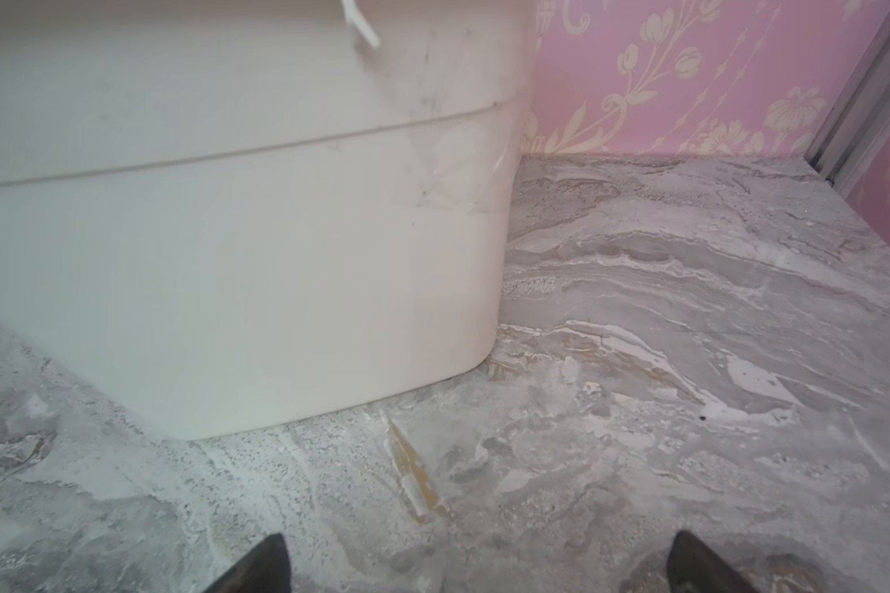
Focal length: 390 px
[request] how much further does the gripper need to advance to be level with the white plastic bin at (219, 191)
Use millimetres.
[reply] Approximately 48 mm.
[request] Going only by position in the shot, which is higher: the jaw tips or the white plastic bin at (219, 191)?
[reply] The white plastic bin at (219, 191).
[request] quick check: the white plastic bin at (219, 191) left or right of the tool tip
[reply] Left.
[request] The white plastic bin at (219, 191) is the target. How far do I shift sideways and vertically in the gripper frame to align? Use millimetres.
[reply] Left by 68 mm / up by 73 mm.
